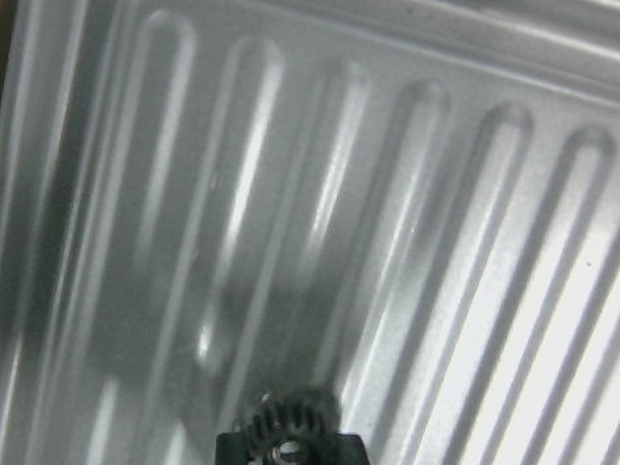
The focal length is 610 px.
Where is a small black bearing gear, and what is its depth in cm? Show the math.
Pixel: (288, 431)
Opposite edges: (248, 445), (335, 445)
Size in the image = 335 - 248 = 87 px
Physical size ≈ 2.1 cm
Distance = focal length * physical size / size in the image = 610 * 2.1 / 87 = 14.7 cm
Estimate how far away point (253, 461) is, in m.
0.15
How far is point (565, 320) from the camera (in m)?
0.15
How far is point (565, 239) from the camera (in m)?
0.15
